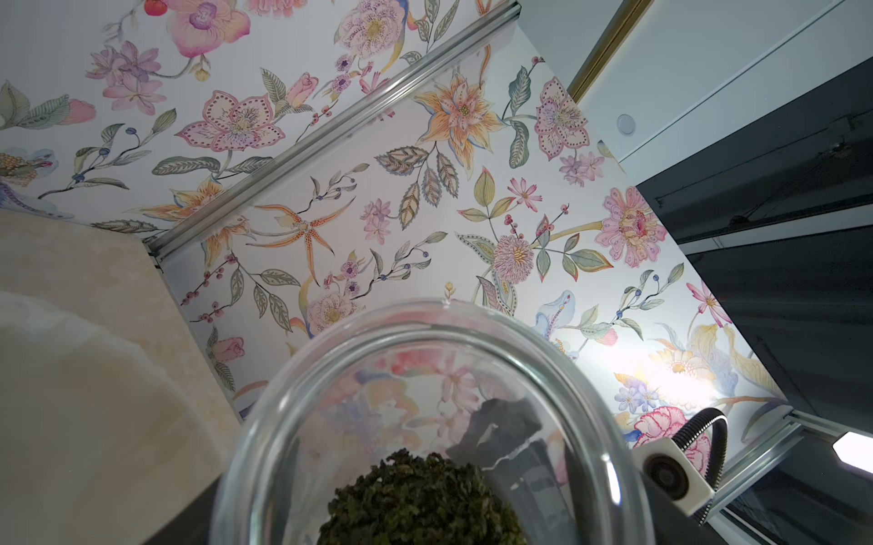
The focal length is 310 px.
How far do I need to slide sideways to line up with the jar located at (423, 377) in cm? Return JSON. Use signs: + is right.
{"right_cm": -0.3}
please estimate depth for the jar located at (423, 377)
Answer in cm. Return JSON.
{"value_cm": 9.0}
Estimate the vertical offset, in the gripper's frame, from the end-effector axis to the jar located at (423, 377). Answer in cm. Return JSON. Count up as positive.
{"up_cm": 2.0}
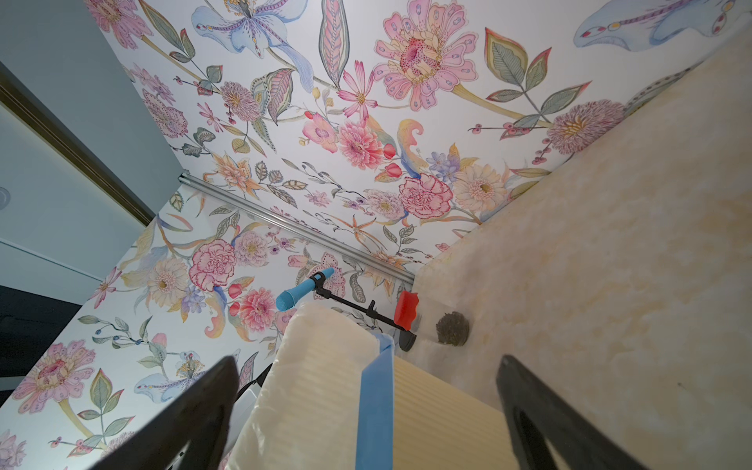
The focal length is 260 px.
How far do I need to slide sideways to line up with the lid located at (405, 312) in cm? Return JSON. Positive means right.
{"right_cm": 7.3}
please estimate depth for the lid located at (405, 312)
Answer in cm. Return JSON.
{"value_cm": 51.9}
